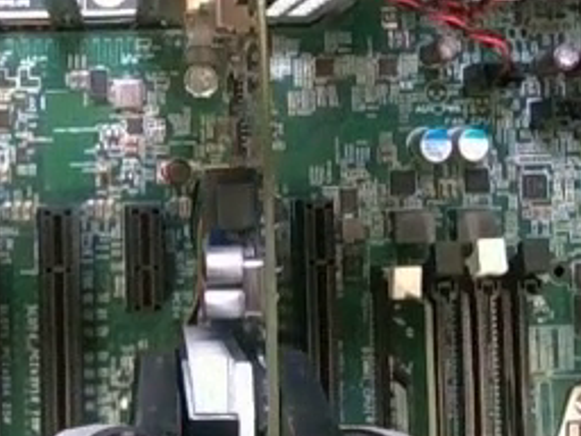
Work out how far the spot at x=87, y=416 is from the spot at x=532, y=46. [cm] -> about 14.2 cm
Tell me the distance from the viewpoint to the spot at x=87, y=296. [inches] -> about 8.5 in
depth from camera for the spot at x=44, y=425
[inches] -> about 8.4 in
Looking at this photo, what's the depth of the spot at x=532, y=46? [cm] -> about 23.0 cm
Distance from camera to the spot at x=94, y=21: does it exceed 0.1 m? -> yes
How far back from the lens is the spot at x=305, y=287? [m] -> about 0.220 m
